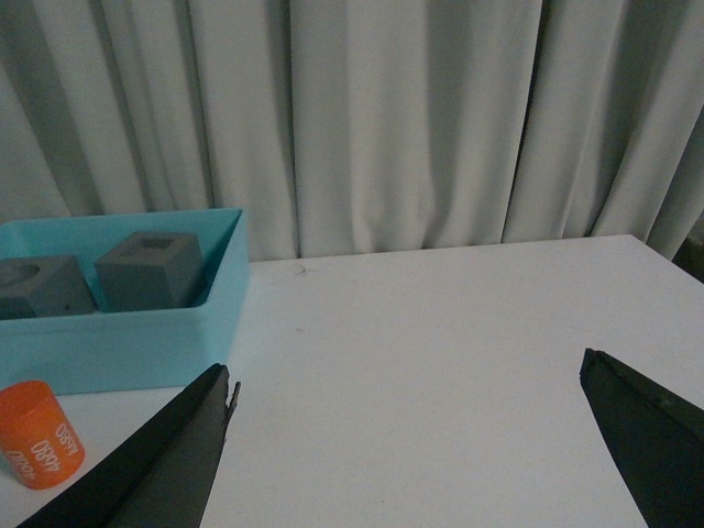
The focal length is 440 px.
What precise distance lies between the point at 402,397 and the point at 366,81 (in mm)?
387

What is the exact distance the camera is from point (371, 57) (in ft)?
1.780

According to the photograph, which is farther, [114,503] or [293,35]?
[293,35]

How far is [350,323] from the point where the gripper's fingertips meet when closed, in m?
0.455

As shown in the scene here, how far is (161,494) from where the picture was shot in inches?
2.80

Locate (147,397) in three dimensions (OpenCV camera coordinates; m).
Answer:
(-0.212, 0.133, 0.451)

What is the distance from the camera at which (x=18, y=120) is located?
1.763 ft

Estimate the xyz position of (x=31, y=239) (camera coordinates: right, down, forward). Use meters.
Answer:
(-0.446, -0.042, 0.602)

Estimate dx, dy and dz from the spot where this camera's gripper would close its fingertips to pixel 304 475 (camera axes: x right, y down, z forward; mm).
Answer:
(-49, 154, 273)

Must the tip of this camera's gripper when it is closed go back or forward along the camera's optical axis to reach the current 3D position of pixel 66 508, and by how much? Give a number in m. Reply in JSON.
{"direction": "back", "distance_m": 0.039}

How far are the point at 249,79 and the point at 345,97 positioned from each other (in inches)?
4.81

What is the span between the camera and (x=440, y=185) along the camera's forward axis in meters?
0.661

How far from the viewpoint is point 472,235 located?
71.5 centimetres

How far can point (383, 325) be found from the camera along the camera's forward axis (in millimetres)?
550

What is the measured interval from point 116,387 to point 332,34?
462 millimetres

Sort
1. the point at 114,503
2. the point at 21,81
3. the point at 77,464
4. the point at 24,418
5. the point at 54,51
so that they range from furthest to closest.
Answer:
1. the point at 21,81
2. the point at 54,51
3. the point at 77,464
4. the point at 24,418
5. the point at 114,503

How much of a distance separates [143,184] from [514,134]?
517 mm

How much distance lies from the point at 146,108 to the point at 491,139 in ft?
1.481

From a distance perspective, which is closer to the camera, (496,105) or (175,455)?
(175,455)

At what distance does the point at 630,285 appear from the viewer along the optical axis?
61.5 cm

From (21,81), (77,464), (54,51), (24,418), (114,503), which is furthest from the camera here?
(21,81)

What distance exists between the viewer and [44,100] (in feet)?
1.783

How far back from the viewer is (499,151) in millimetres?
615

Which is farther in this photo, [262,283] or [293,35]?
[262,283]

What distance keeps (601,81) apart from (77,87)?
2.146 ft

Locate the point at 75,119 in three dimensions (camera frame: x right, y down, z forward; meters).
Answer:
(-0.339, -0.183, 0.530)

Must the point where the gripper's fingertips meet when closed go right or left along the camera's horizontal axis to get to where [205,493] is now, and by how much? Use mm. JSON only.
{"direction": "left", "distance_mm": 37}
